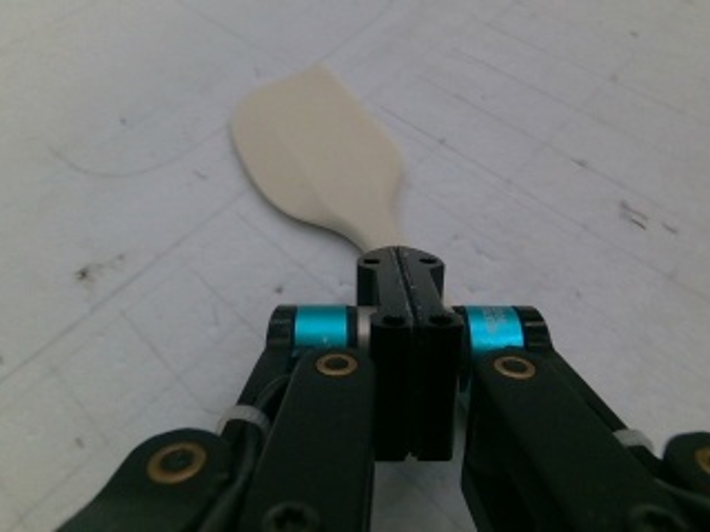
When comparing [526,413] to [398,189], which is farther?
[398,189]

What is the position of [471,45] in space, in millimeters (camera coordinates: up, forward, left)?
(79, 171, -41)

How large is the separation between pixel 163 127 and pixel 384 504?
130 mm

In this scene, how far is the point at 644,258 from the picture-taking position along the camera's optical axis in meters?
0.124

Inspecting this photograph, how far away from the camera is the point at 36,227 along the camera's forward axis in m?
0.137

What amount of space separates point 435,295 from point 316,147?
8.1cm

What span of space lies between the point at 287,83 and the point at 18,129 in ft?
0.298

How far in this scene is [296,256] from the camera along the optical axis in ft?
0.422

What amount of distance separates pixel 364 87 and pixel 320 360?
0.386 ft

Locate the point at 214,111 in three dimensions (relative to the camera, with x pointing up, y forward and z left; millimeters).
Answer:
(51, 158, 47)

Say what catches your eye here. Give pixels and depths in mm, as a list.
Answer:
- spatula (322, 151): 147 mm

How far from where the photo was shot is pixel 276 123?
155 mm

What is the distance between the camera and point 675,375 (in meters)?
0.108

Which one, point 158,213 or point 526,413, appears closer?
point 526,413

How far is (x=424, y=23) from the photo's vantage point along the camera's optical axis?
0.588ft

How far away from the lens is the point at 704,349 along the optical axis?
0.365 ft

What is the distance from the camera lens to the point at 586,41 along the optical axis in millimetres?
170

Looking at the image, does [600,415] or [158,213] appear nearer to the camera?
[600,415]
